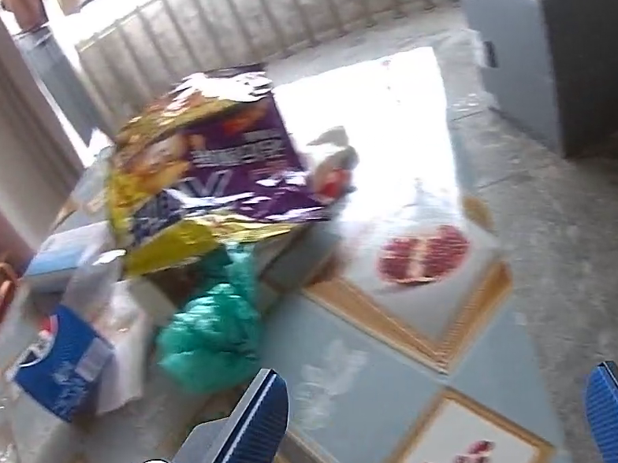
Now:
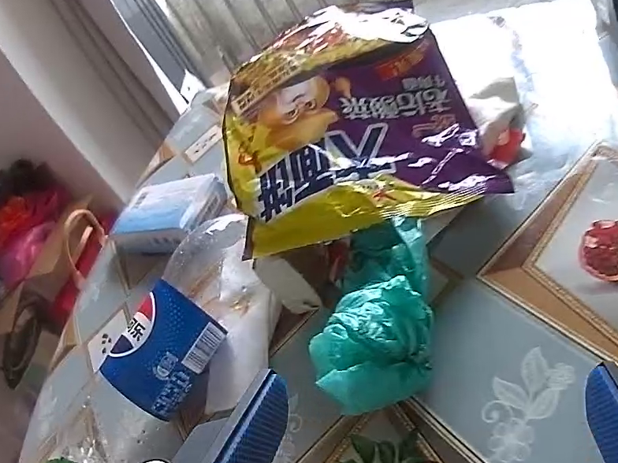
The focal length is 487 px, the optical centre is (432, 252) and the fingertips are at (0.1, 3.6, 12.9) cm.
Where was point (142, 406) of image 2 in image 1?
[47, 407]
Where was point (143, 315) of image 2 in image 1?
[47, 332]
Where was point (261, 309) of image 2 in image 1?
[139, 328]
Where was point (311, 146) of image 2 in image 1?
[168, 190]
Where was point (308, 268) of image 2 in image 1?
[172, 291]
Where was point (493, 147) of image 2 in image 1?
[323, 185]
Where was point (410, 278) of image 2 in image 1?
[237, 287]
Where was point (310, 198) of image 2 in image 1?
[165, 230]
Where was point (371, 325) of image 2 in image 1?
[202, 321]
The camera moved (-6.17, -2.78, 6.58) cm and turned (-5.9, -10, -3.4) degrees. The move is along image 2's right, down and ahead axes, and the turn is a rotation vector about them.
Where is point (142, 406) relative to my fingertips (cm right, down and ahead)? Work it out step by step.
Same point in image 1: (47, 407)
Lens distortion: too large to triangulate
Depth ~ 25.4 cm
Right of the camera ~ -18.2 cm
Down from the camera ~ 9.6 cm
From the fingertips = (right, down, depth) - fingertips = (-18.2, 9.6, 25.4) - (0.1, 3.6, 12.9) = (-18.3, 6.0, 12.5) cm
If I closed now, would that point be between the fingertips? no
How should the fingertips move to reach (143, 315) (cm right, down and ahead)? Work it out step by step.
Same point in image 1: (47, 332)
Lens distortion: too large to triangulate
Depth ~ 27.4 cm
Right of the camera ~ -18.7 cm
Down from the camera ~ 4.1 cm
From the fingertips = (right, down, depth) - fingertips = (-18.7, 4.1, 27.4) - (0.1, 3.6, 12.9) = (-18.8, 0.5, 14.5) cm
If I closed now, would that point be between the fingertips? no
